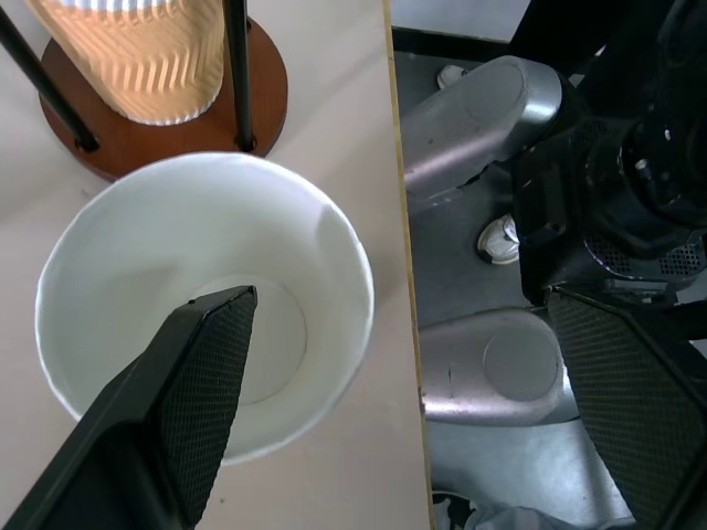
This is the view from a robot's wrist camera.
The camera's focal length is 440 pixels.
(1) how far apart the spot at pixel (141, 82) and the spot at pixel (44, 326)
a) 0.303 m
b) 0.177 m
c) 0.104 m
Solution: c) 0.104 m
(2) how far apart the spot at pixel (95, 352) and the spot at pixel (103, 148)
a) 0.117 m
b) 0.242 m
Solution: a) 0.117 m
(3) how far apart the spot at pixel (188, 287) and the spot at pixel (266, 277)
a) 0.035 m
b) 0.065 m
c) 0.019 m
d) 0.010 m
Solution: a) 0.035 m
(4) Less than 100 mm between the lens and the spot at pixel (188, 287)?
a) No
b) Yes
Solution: a) No
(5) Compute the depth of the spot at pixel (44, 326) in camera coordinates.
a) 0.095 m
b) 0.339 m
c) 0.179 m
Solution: a) 0.095 m
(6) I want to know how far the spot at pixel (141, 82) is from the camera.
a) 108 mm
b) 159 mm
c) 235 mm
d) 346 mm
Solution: b) 159 mm
